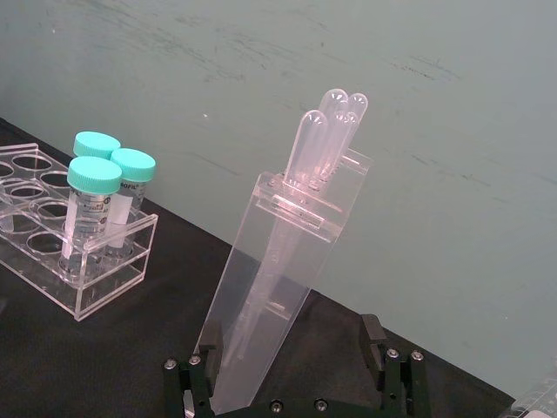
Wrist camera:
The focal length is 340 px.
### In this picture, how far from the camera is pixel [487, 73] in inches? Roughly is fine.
approx. 20 inches

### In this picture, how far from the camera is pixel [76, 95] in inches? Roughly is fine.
approx. 30 inches

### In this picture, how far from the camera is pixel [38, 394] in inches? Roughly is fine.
approx. 8 inches

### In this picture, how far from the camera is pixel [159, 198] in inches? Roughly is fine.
approx. 31 inches

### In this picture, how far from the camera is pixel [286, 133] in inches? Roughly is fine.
approx. 25 inches

